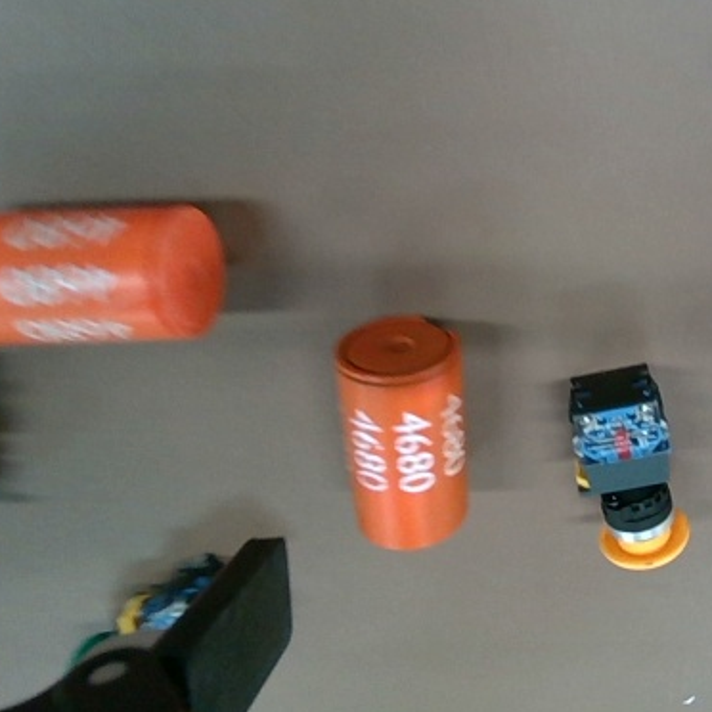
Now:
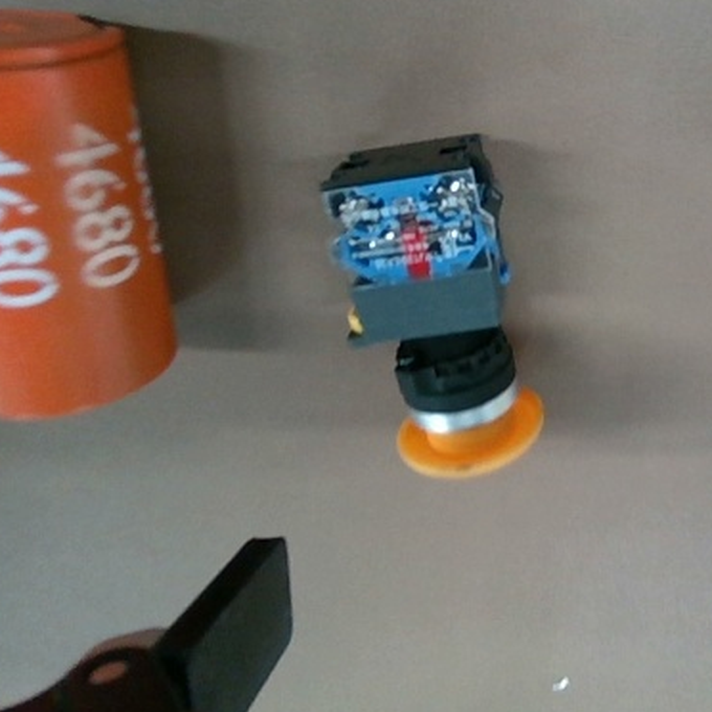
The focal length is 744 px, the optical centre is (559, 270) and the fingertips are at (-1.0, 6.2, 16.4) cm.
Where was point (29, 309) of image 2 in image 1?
[420, 492]
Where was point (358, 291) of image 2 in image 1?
[588, 467]
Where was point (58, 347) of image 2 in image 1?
[429, 510]
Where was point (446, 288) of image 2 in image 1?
[639, 463]
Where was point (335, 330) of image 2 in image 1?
[561, 476]
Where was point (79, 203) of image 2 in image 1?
[446, 434]
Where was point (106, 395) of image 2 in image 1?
[447, 532]
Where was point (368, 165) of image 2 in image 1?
[590, 393]
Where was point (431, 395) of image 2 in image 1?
[627, 521]
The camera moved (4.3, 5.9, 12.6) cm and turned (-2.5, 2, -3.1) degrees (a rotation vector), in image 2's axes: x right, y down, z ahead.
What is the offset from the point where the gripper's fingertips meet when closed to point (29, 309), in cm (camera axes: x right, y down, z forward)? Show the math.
Match in image 1: (420, 492)
Lens distortion: small
Corrected for the turn = (420, 492) rotated by (2.5, -2, 3.1) degrees = (384, 450)
Parallax in x = 384 − 29 = 355 px
Pixels from centre = 384 − 559 = -175 px
Depth = (focal length × move right − pixels from centre × move ahead) / parallax = (744 × 4.3 − (-175) × 12.6) / 355 = (3199.2 − (-2205)) / 355 = 5404.2 / 355 = 15.2 cm
Right of the camera ≈ -11.0 cm
Down from the camera ≈ 0.8 cm
Offset = (right, down, depth) − fingertips = (-11.0, 0.8, 15.2) − (-1.0, 6.2, 16.4) = (-10.0, -5.4, -1.2) cm
Would closing now pinch that exact spot? no
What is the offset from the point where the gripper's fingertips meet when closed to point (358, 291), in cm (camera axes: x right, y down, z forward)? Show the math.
Match in image 1: (588, 467)
Lens distortion: small
Corrected for the turn = (588, 467) rotated by (2.5, -2, 3.1) degrees = (552, 433)
Parallax in x = 552 − 358 = 194 px
Pixels from centre = 552 − 559 = -7 px
Depth = (focal length × move right − pixels from centre × move ahead) / parallax = (744 × 4.3 − (-7) × 12.6) / 194 = (3199.2 − (-88.2)) / 194 = 3287.4 / 194 = 16.9 cm
Right of the camera = (x − centre x) × depth / focal length = (358 − 559) × 16.9 / 744 = -4.6 cm
Down from the camera = (y − centre y) × depth / focal length = (291 − 270) × 16.9 / 744 = 0.5 cm
Offset = (right, down, depth) − fingertips = (-4.6, 0.5, 16.9) − (-1.0, 6.2, 16.4) = (-3.6, -5.7, 0.5) cm
Would closing now pinch that exact spot? no
